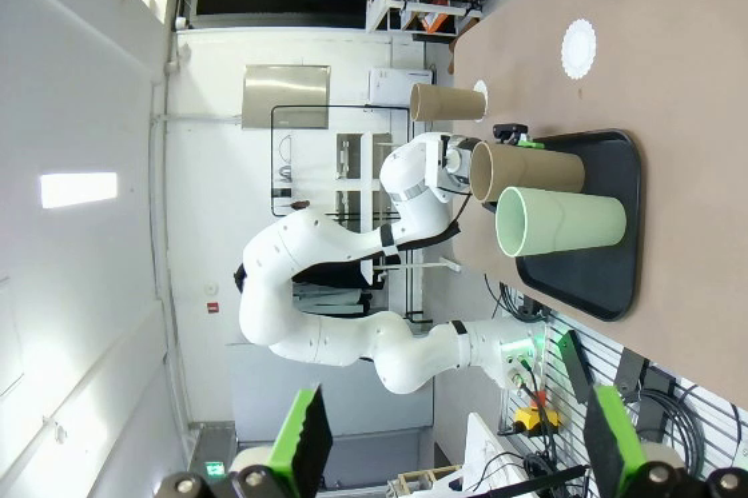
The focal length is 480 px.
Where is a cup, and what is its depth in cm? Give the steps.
Position in the image: (538, 220)
Edges: (561, 192), (561, 250)
Apparent size = 250 - 192 = 58 px
True size ≈ 7.2 cm
Distance = focal length × true size / apparent size = 480 × 7.2 / 58 = 59.6 cm
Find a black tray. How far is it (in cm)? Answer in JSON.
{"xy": [589, 279], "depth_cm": 69.2}
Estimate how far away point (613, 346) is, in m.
0.857
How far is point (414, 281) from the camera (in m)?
4.443
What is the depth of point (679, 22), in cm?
46.2
